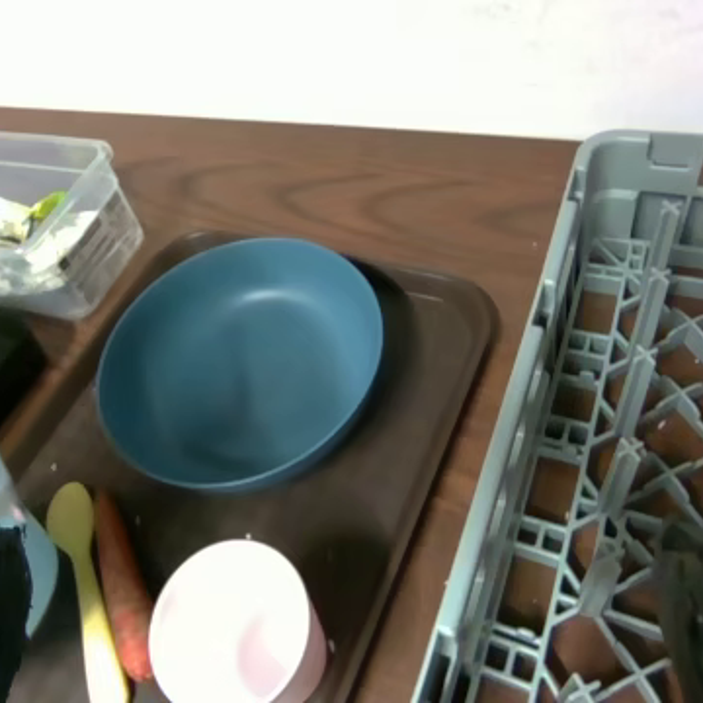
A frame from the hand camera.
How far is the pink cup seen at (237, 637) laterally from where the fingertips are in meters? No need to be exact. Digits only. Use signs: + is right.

-0.04

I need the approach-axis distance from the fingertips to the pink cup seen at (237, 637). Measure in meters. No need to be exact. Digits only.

0.13

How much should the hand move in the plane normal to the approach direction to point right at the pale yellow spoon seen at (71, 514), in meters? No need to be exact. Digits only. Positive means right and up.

-0.18, -0.21

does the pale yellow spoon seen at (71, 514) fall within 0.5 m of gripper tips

yes

